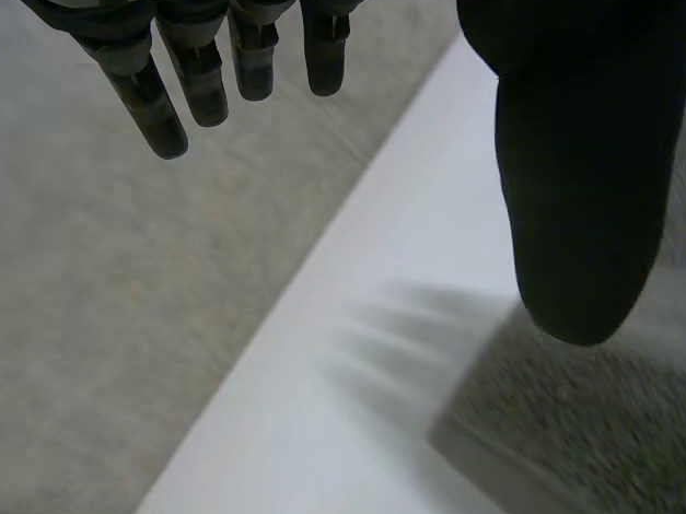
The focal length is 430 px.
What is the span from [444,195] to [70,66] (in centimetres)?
39.9

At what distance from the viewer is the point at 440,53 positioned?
626 mm

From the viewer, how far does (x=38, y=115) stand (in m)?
0.427

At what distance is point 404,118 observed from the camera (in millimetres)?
594

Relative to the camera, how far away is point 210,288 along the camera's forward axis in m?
0.504

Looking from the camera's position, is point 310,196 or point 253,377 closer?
point 253,377

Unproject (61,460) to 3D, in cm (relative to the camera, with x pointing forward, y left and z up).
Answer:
(44.8, 29.7, -21.6)

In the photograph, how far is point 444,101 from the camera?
513mm

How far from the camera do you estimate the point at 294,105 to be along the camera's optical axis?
1.766 feet

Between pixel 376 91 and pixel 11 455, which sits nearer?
pixel 11 455

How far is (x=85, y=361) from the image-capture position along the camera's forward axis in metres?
0.454

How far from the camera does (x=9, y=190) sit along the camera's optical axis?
0.419 metres

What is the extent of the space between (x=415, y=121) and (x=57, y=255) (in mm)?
438

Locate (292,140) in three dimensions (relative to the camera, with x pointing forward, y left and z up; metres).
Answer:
(0.539, 0.063, 0.146)

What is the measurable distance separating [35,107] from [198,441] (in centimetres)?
38.3

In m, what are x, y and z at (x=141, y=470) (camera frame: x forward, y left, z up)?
(0.481, 0.228, -0.243)

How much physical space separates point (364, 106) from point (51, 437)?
1.747 ft

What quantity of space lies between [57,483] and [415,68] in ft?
2.195

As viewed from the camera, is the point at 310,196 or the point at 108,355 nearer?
the point at 108,355

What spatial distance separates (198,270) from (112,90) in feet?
0.699

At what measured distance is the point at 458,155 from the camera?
401 millimetres
